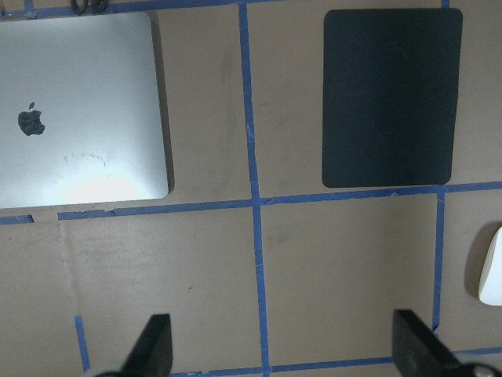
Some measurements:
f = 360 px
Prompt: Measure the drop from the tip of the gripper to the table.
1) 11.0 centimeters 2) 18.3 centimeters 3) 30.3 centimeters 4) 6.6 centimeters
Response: 3

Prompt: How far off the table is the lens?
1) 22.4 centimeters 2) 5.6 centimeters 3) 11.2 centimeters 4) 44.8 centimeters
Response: 4

